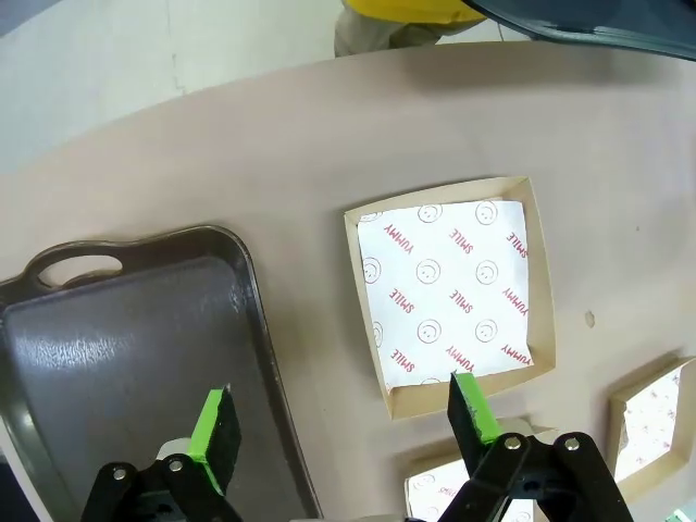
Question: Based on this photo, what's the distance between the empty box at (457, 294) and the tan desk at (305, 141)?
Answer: 15.4 cm

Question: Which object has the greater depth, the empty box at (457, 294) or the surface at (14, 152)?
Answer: the surface at (14, 152)

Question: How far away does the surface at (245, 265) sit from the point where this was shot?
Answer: 24.5 cm

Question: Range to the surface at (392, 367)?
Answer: 27.9 cm

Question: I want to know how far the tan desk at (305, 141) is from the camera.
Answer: 26.7 cm

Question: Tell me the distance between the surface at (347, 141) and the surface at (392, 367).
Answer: 16.4 cm

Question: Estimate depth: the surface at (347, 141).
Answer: 26.8 cm

